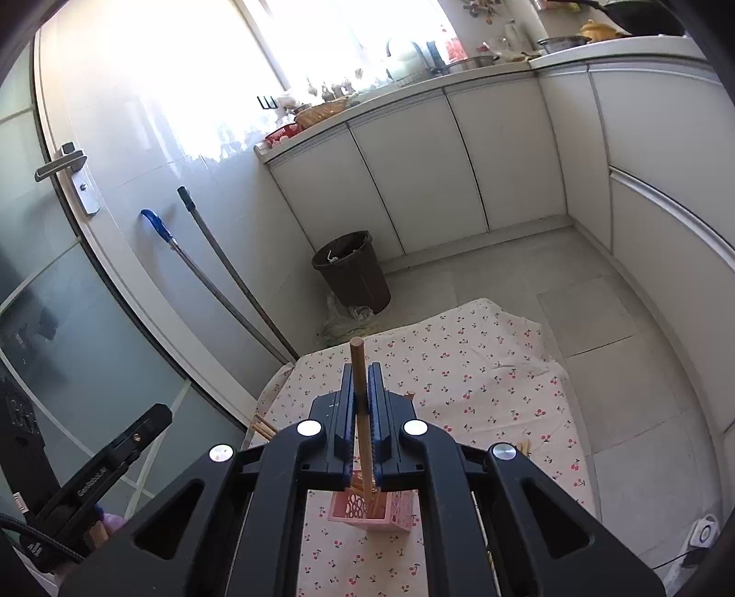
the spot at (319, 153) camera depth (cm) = 104.8
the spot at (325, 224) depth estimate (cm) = 125.4
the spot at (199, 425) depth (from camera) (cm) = 48.2
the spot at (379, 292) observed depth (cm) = 115.5
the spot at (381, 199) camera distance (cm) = 114.0
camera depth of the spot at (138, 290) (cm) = 41.6
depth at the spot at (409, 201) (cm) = 112.6
